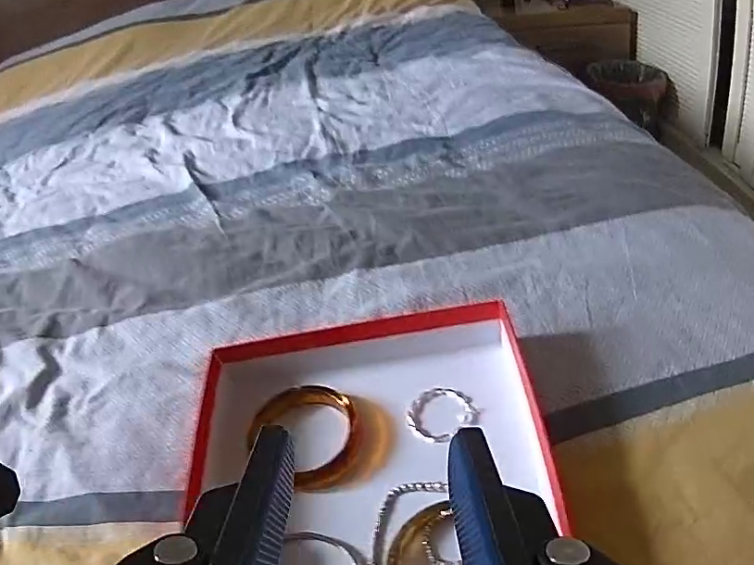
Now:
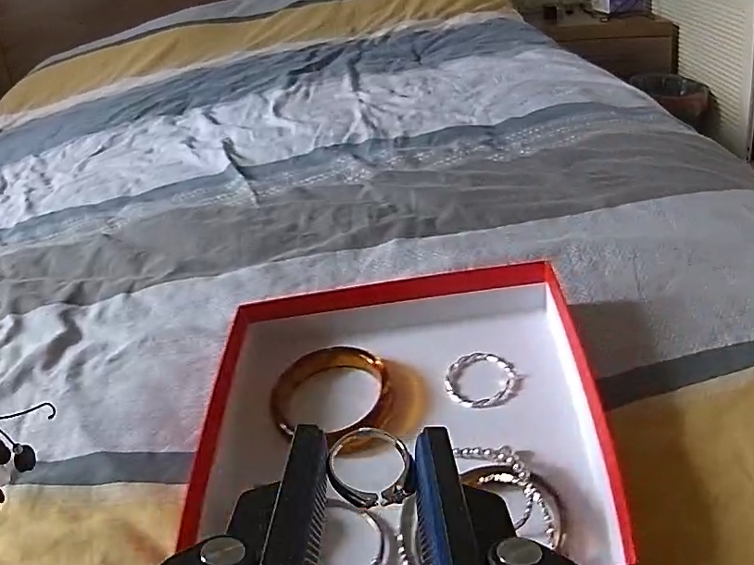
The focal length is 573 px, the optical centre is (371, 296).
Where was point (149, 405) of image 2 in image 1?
[133, 445]
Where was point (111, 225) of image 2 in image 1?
[79, 250]
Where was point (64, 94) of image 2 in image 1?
[23, 99]
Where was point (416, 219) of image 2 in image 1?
[376, 248]
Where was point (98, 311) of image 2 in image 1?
[75, 346]
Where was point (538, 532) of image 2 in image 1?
hidden
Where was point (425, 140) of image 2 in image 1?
[383, 154]
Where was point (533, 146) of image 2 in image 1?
[489, 161]
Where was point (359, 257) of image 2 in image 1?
[323, 289]
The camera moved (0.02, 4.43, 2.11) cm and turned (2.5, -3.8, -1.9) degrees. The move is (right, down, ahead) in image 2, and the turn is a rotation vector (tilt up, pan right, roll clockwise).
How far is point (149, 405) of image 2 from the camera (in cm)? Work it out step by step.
Same point in image 1: (133, 445)
Lens distortion: too large to triangulate
Depth ≈ 36.0 cm
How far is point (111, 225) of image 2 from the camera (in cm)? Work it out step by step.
Same point in image 1: (79, 250)
Lens distortion: too large to triangulate
Depth ≈ 61.4 cm
